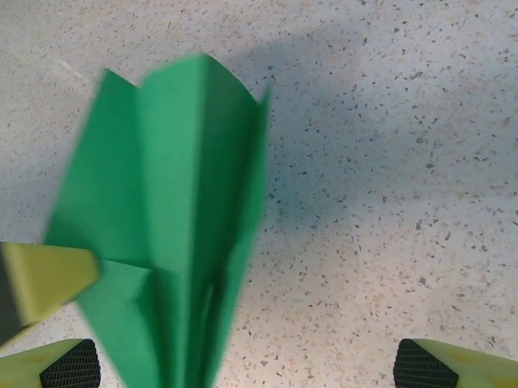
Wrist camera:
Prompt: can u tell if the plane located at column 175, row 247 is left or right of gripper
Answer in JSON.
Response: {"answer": "left"}

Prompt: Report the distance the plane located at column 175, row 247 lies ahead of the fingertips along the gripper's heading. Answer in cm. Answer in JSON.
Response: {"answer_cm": 7.6}

